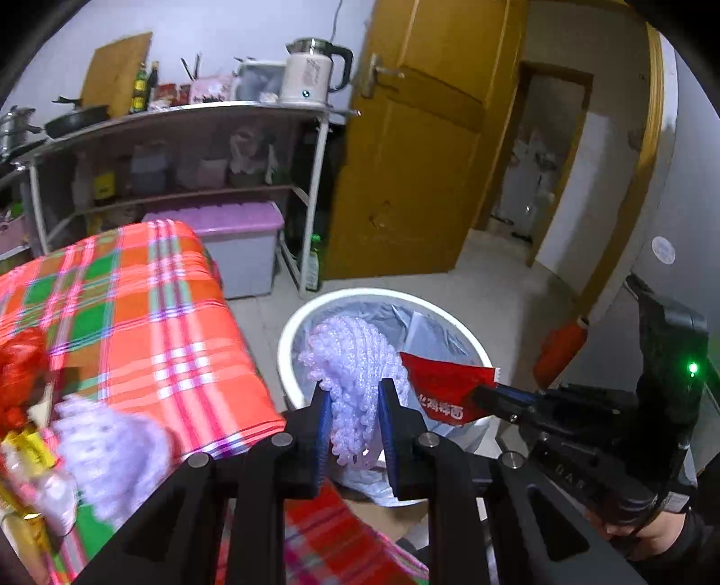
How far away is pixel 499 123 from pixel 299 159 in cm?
100.3

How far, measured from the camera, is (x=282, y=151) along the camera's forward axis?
100.4cm

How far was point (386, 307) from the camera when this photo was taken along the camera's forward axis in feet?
1.280

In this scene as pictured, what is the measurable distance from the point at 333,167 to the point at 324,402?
108.0 centimetres

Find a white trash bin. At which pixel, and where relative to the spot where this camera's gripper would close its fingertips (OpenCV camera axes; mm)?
(289, 334), offset (-71, -14, 155)

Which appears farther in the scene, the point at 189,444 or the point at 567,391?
the point at 567,391

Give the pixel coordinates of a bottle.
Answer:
[32, 473]

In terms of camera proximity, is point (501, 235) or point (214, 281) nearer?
point (214, 281)

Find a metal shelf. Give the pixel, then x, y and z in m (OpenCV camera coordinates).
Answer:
[178,114], at (-0.498, -0.560, 0.497)

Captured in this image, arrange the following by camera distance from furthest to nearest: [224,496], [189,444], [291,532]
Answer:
[189,444] > [291,532] > [224,496]

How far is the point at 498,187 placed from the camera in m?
2.379

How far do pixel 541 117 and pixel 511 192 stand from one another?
108.3cm

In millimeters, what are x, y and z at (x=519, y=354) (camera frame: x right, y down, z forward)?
(739, 184, 1097)

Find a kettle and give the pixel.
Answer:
[311, 68]

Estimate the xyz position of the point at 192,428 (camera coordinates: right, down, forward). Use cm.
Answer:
(-10.2, 7.1, 13.9)

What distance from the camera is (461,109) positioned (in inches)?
35.48

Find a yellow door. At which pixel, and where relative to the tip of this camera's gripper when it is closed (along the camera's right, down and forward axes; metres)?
[428,136], offset (0.299, -0.779, 0.822)

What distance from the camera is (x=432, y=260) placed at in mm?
1447

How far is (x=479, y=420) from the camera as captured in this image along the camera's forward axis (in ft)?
0.779

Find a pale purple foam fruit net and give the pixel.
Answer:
(356,361)

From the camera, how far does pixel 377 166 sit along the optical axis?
3.181ft

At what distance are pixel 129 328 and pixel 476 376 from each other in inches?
11.16

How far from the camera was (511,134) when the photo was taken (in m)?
1.985
